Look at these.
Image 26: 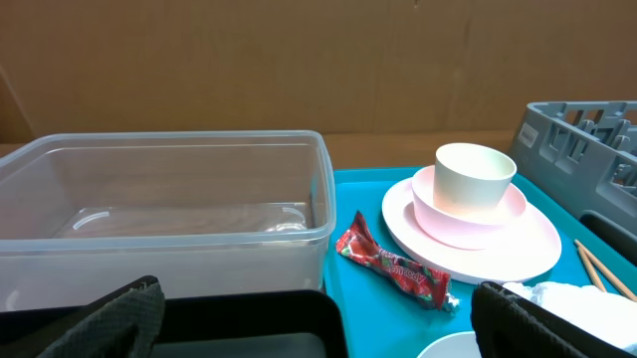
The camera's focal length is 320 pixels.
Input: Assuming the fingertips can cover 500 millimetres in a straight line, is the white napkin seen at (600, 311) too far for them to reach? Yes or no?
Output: no
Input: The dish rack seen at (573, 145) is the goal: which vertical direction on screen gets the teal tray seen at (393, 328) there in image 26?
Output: up
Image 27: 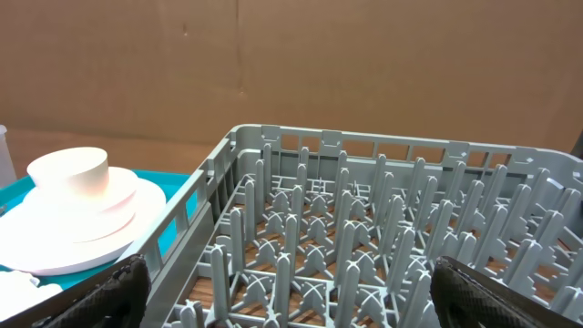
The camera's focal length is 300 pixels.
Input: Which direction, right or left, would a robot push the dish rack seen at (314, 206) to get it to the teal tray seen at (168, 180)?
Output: left
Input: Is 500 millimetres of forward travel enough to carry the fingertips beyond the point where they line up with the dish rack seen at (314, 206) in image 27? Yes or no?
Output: yes
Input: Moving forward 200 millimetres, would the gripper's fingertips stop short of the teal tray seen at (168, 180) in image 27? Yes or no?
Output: yes
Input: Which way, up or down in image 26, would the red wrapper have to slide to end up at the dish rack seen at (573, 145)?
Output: up
